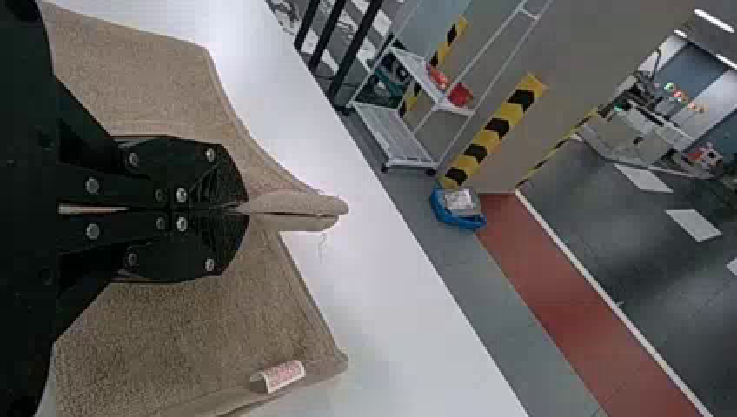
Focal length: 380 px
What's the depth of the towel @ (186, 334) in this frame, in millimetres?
243
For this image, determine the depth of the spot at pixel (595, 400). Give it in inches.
66.3
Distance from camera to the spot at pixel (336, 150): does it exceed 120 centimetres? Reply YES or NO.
NO.
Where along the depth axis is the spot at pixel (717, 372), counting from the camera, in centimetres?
247.2
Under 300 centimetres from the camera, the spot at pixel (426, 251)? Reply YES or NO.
YES.
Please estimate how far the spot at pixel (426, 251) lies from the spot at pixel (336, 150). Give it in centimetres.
142.0
